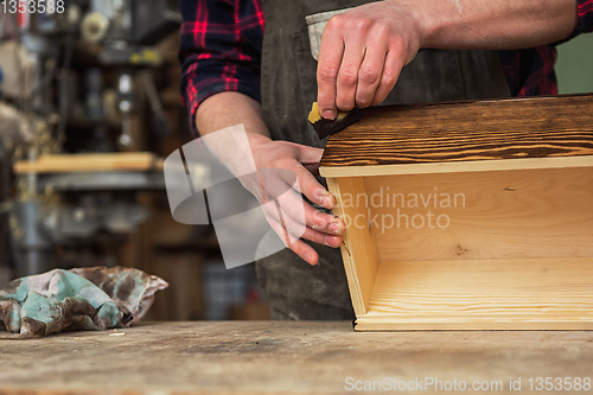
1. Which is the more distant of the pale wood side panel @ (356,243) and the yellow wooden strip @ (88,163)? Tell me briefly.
Looks like the yellow wooden strip.
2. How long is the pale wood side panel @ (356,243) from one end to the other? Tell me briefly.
around 0.17 metres
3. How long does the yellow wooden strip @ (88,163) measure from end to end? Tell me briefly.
Around 0.38 metres long.
